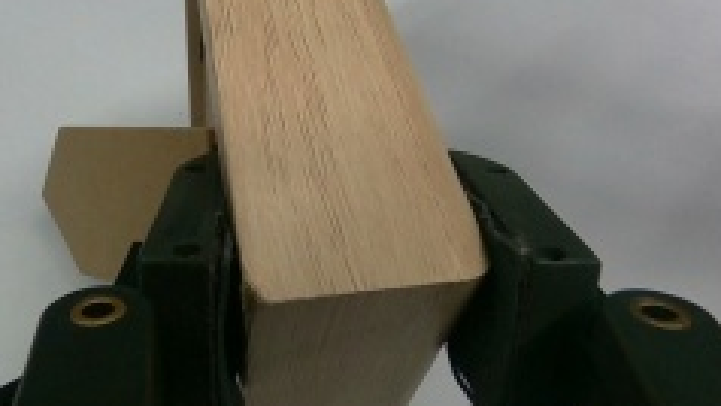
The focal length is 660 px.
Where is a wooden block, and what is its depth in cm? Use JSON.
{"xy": [362, 252], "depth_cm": 7.6}
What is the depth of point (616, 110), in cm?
25.9
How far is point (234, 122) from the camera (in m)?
0.084
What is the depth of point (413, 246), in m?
0.077
